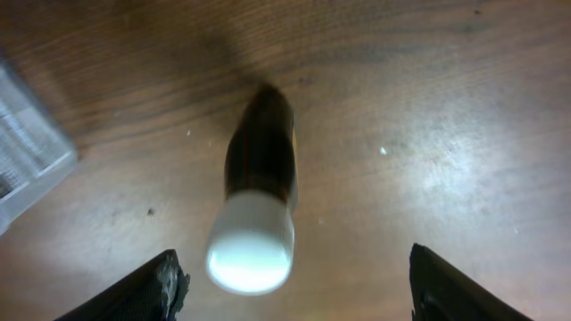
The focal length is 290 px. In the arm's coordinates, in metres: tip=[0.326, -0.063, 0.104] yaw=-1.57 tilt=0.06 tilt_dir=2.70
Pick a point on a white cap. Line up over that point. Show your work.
White cap: at (251, 242)
Where the gripper would land: (282, 265)
Error right in the image ≈ -0.010 m
Error up in the image ≈ 0.009 m
Image right, in the arm's axes = (cos(yaw), sin(yaw)) = (cos(-1.57), sin(-1.57)) = (0.001, -1.000)
Image up, in the arm's axes = (-sin(yaw), cos(yaw)) = (1.000, 0.001)
Move = error right × image right + error up × image up = -0.010 × (0.001, -1.000) + 0.009 × (1.000, 0.001) = (0.009, 0.010) m
New position = tip + move = (0.326, -0.063) + (0.009, 0.010) = (0.335, -0.053) m
Length of the move = √(0.009² + 0.010²) = 0.013 m
Lined up to begin with (within 0.02 m)? 0.013 < 0.02, so yes
